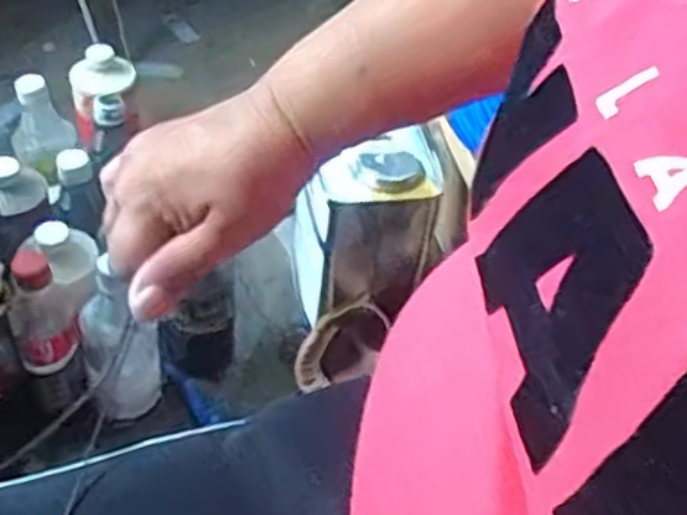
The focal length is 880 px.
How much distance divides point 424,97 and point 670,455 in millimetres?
270

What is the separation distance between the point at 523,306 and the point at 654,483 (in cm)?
5.2

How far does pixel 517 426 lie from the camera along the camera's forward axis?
185 mm

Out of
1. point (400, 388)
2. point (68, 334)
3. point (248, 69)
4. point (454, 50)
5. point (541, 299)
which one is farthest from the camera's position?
point (248, 69)

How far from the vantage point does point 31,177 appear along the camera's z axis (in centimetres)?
85.4

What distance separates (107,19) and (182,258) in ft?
3.37

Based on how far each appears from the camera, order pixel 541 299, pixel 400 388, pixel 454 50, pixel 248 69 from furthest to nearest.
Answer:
pixel 248 69
pixel 454 50
pixel 400 388
pixel 541 299

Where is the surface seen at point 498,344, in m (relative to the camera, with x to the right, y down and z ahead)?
(0.035, 0.020, 0.198)

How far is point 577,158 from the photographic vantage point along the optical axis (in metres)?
0.18

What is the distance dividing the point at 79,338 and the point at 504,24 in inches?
20.97

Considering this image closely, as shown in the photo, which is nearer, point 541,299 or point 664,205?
point 664,205

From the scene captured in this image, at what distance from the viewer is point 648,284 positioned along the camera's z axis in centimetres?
15.4

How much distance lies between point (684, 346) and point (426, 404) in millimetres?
97

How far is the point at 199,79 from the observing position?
1.26m

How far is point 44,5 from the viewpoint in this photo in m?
1.34

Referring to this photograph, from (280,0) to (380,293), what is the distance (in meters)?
0.73

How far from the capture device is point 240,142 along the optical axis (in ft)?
1.28

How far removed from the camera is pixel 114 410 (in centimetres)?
81.6

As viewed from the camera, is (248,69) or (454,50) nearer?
(454,50)

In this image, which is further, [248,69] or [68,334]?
[248,69]

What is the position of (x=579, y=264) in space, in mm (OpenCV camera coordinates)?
(46, 1, 172)

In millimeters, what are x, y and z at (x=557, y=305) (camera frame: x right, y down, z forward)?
(42, 9, 176)

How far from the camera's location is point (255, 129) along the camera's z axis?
39.2cm
